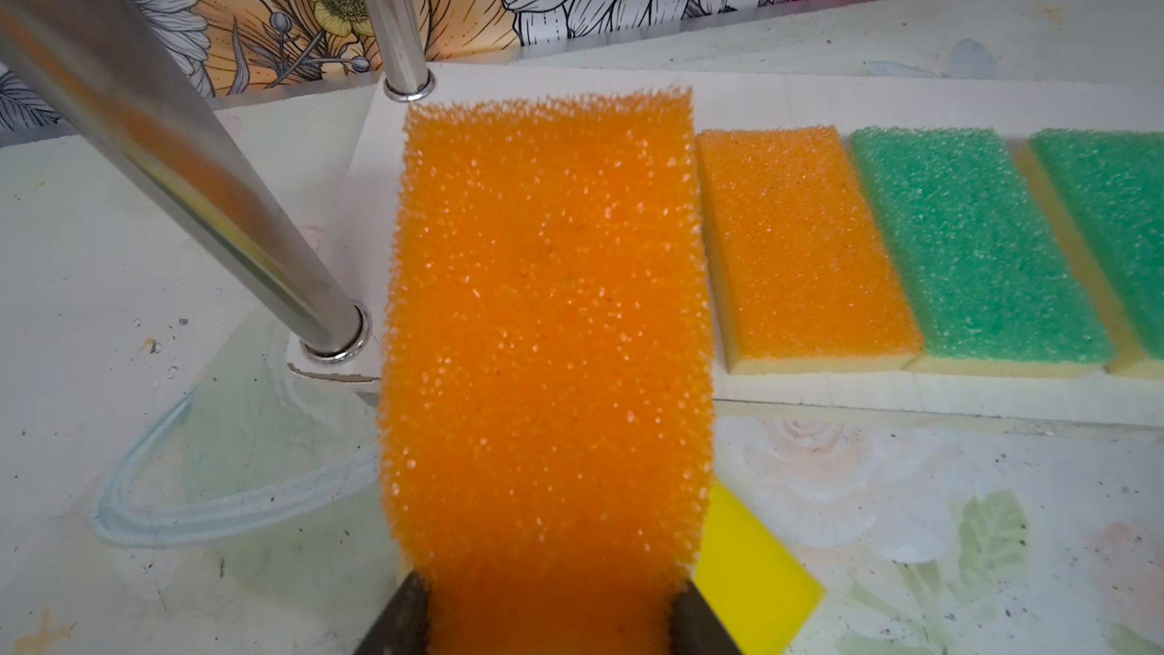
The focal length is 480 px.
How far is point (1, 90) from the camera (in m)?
0.386
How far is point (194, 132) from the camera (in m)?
0.126
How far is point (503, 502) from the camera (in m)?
0.093
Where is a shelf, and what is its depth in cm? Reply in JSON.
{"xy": [808, 94], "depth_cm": 28.2}
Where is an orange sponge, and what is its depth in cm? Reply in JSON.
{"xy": [546, 325], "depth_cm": 10.2}
